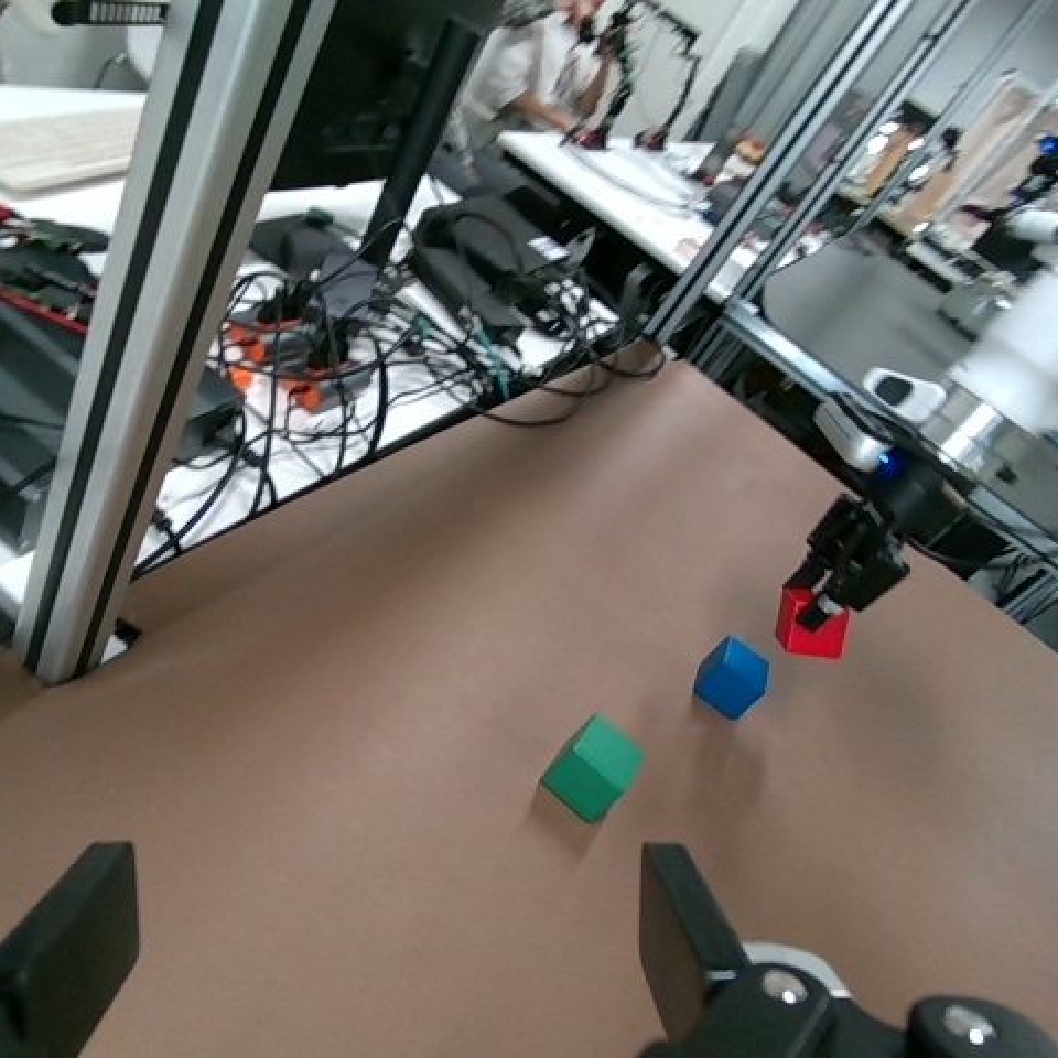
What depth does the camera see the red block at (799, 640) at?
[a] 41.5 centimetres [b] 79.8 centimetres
[b] 79.8 centimetres
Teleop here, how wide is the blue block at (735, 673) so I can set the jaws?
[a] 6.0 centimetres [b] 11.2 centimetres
[a] 6.0 centimetres
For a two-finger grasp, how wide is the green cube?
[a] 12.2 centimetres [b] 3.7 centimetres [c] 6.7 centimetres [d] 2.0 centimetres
[c] 6.7 centimetres
